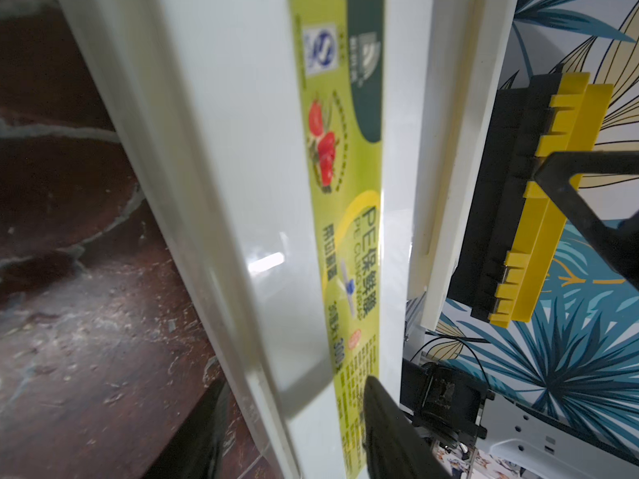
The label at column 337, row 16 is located 10.0 cm from the end effector's fingertips.
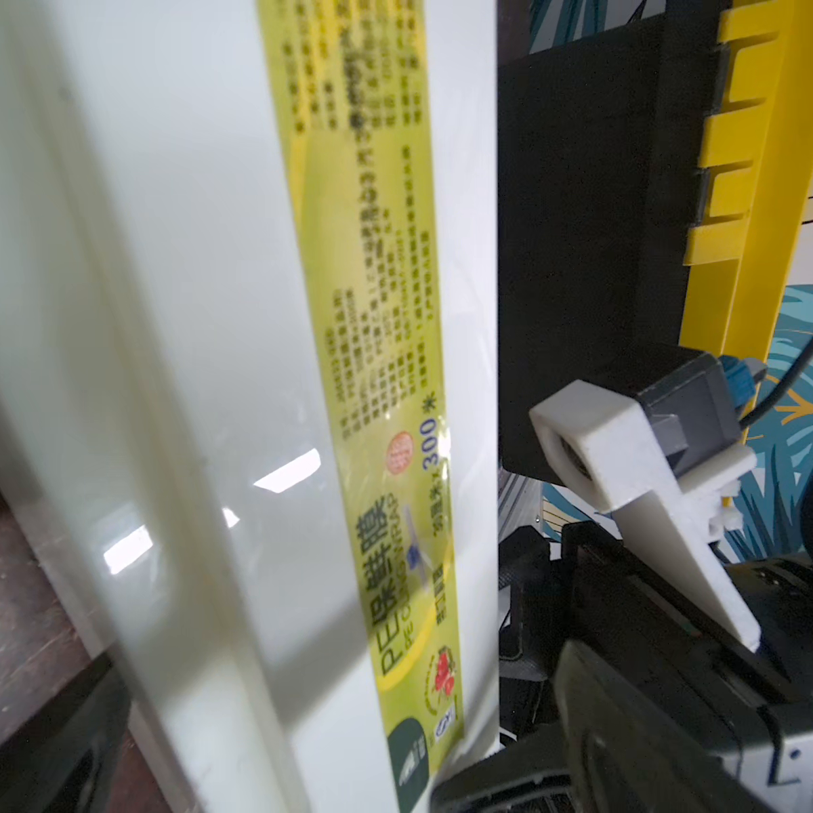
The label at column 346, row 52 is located 10.0 cm from the end effector's fingertips.
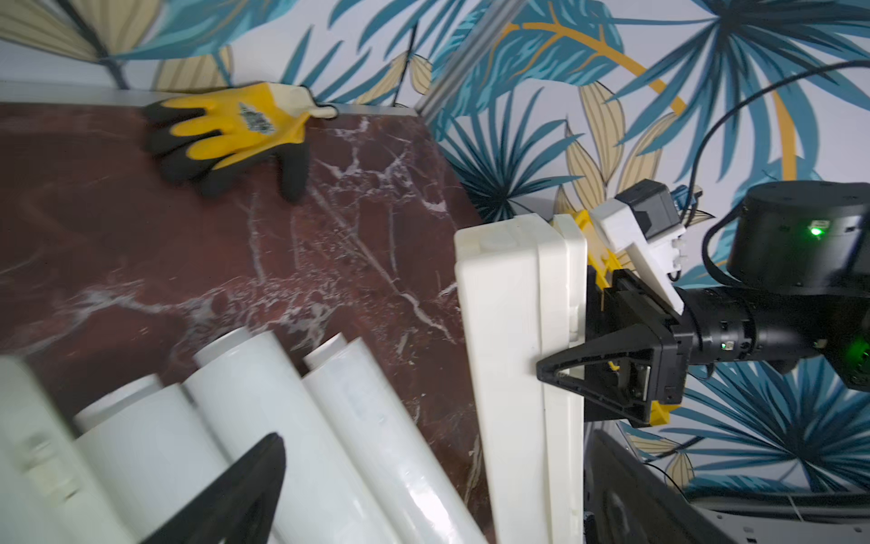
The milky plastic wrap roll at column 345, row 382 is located 20.1 cm from the end effector's fingertips.
